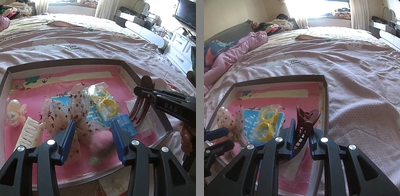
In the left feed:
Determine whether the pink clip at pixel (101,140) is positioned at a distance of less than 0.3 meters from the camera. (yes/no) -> yes
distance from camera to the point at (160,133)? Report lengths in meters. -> 0.181 meters, roughly.
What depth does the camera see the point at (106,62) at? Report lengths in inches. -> It's 10.2 inches away.
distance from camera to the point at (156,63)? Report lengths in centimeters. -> Somewhere near 43.7 centimeters.
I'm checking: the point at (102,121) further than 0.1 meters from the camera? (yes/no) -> yes
